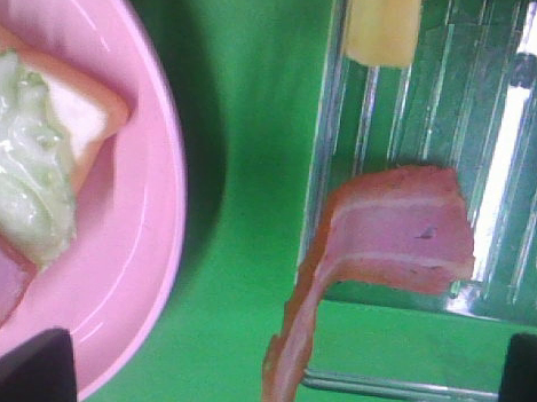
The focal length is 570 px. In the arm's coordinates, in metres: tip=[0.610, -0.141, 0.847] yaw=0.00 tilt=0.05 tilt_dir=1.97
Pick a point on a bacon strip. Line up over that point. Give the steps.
Bacon strip: pixel (394, 228)
Going straight down, the gripper lands at: (292, 366)
Gap right in the image ≈ 0.036 m
Gap up in the image ≈ 0.005 m
Image right, in the arm's axes = (cos(yaw), sin(yaw)) = (cos(0.00), sin(0.00)) = (1.000, 0.000)
Image up, in the arm's axes = (-sin(yaw), cos(yaw)) = (0.000, 1.000)
Move = gap right × image right + gap up × image up = 0.036 × (1.000, 0.000) + 0.005 × (0.000, 1.000) = (0.036, 0.005) m
Target = tip + move = (0.610, -0.141) + (0.036, 0.005) = (0.646, -0.136) m
Length of the move = √(0.036² + 0.005²) = 0.036 m
Lined up before moving (within 0.02 m)? 0.036 ≥ 0.02, so no
